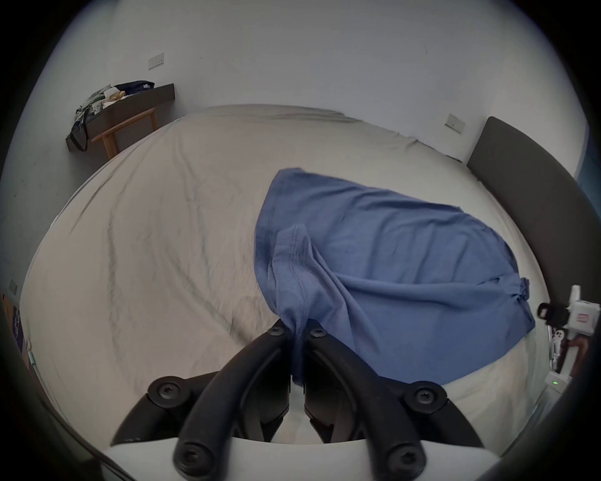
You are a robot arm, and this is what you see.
Depth-wise, point <208, 229> or point <184, 188>: which comes first? point <208, 229>
Estimate the extra distance from the camera to point <343, 127> compared with point <404, 367>. Answer in centimeters. 54.1cm
How far does the camera sit from point <180, 278> in centimeters? 17.8cm
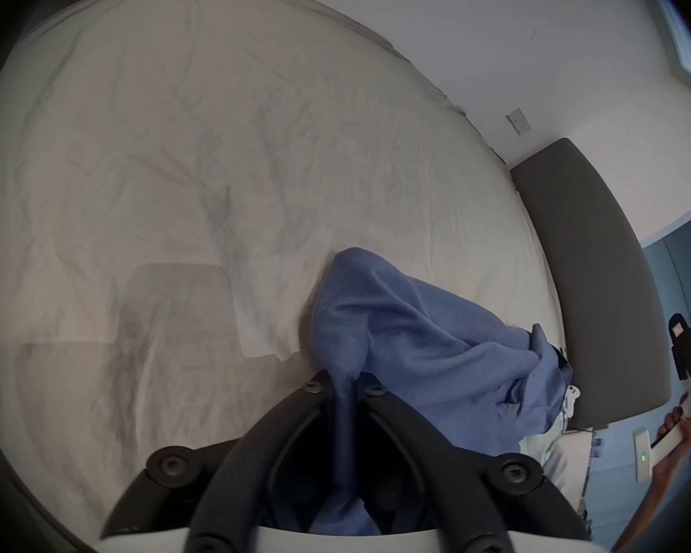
Depth-wise, point <534, 198> or point <507, 239>: which comes first? point <507, 239>
Estimate the extra distance from the camera to point <370, 72> compared with point <291, 313>. Answer in centimeters. 21.5cm
How far does the camera sit from point <232, 124> in centimeters? 12.4cm
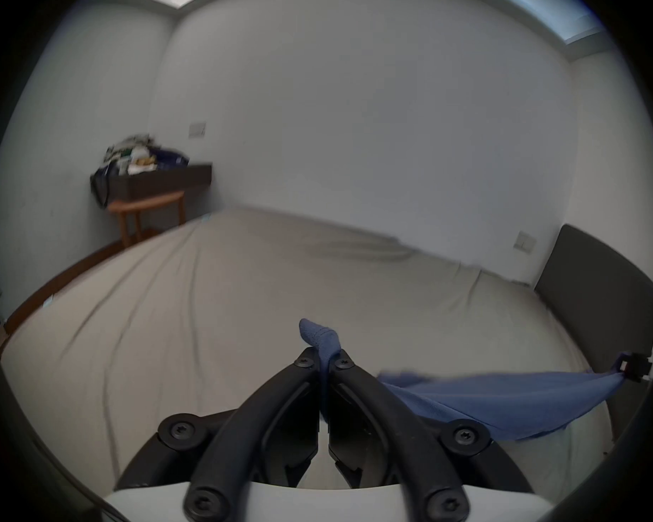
Depth-wise, point <169, 224> or point <414, 199>: which comes first? point <414, 199>
Estimate the extra distance from the camera to point <278, 168> compared with point <387, 256>. Answer in centimeters. 17.6cm
How far does the camera sit from point <232, 386> in centimeters? 26.1cm
